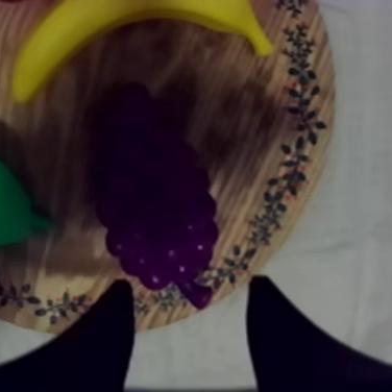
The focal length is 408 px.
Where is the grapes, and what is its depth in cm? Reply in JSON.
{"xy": [152, 199], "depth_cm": 19.9}
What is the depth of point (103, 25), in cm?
18.4
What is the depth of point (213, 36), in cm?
22.4
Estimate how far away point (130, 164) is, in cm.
19.7
